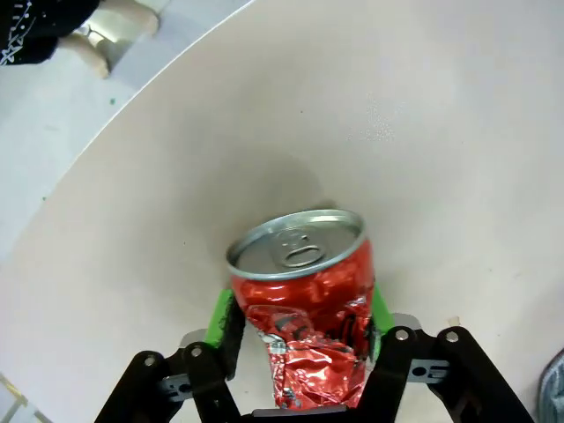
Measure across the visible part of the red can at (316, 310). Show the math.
True span: about 4.9 cm
Opposite edges: (247, 318), (370, 304)
Span in pixels = sqrt((370 - 247)^2 + (318 - 304)^2) = 124 px
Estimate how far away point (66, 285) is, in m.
0.15
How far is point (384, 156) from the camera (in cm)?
12.9
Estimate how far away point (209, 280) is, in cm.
15.0
